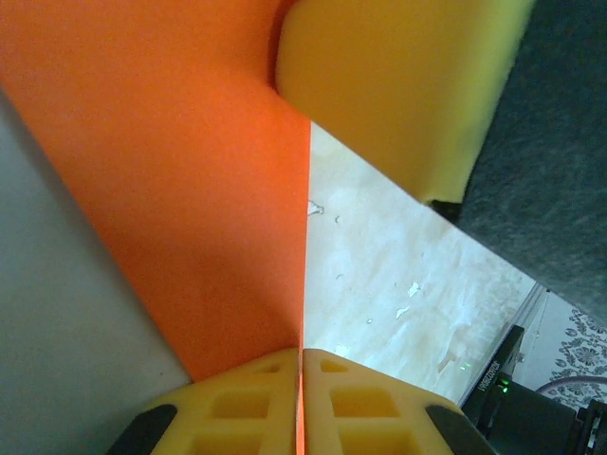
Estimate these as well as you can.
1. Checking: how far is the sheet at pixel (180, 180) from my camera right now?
5.8 cm
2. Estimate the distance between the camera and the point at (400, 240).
12.6 cm
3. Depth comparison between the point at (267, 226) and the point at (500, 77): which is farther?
the point at (267, 226)
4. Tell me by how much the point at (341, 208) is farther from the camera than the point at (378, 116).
4.4 cm
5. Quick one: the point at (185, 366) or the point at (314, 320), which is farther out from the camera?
the point at (314, 320)
